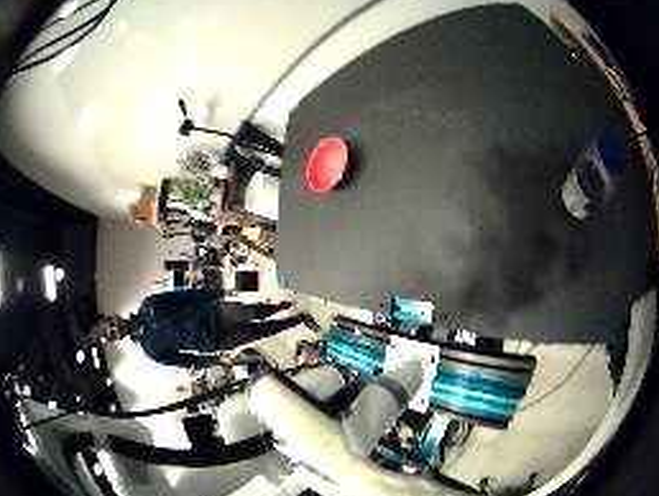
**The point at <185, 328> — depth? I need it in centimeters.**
101.3 cm

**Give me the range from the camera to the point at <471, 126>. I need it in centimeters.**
31.4 cm

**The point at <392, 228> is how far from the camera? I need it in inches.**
17.7 in

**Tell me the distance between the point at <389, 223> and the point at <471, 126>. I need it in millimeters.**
287 mm

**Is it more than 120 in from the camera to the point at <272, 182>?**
no

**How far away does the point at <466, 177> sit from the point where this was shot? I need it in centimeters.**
32.9 cm

